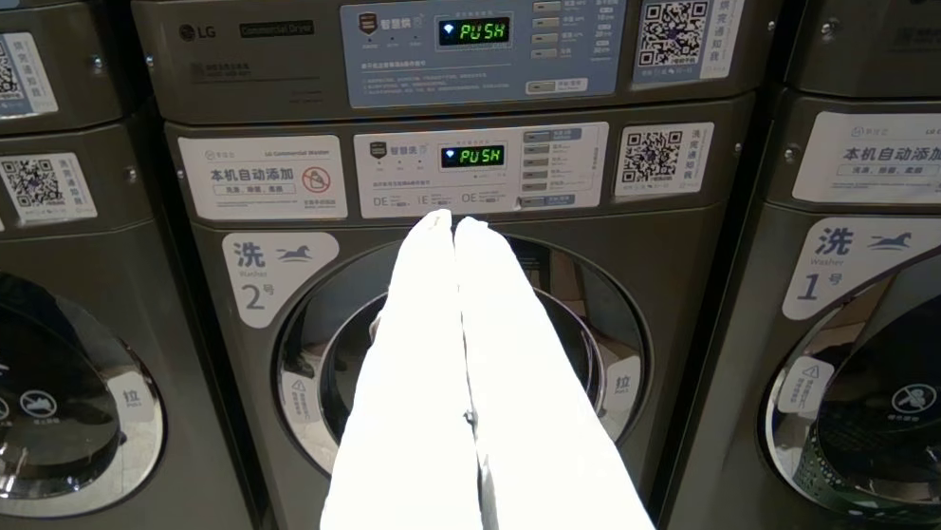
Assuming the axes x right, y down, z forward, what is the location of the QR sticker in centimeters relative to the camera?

-42.9, -11.9, 74.7

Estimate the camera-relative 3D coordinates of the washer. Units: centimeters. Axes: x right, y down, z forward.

-60.6, 14.6, 94.2

